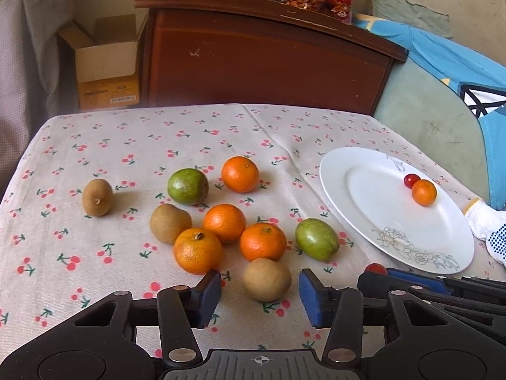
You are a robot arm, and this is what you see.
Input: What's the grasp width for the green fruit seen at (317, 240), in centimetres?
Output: Maybe 3.5 centimetres.
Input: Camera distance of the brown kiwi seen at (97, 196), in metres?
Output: It's about 0.173 metres away.
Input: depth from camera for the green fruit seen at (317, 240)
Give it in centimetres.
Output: I'd estimate 19.3 centimetres.
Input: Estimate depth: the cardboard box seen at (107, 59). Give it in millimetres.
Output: Depth: 384 millimetres.
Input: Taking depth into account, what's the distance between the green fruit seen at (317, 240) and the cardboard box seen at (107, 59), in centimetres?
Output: The distance is about 48.2 centimetres.
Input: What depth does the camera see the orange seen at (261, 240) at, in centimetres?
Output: The depth is 17.7 centimetres.
